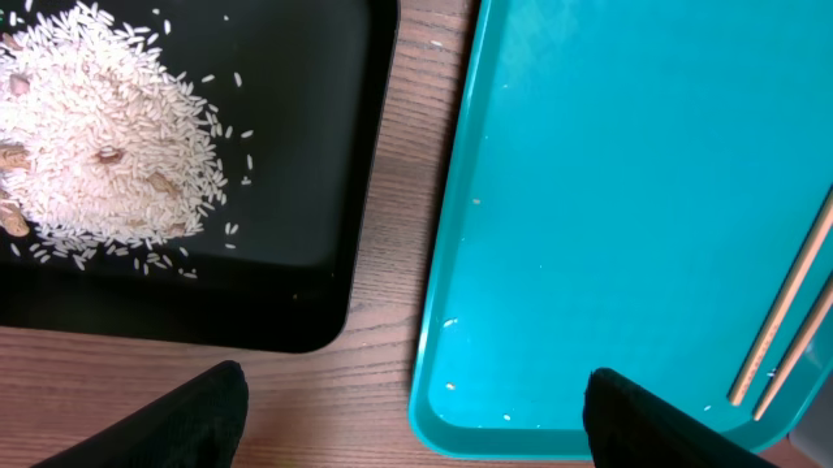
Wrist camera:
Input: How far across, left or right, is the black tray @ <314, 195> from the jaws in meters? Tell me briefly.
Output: Close to 0.054 m left.
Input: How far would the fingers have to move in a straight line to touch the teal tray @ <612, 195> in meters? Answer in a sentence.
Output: I estimate 0.196 m.
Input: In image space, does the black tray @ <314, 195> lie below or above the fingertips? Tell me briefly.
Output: In the picture, the black tray @ <314, 195> is above the fingertips.
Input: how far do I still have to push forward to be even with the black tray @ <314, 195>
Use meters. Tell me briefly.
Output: 0.139 m ahead.
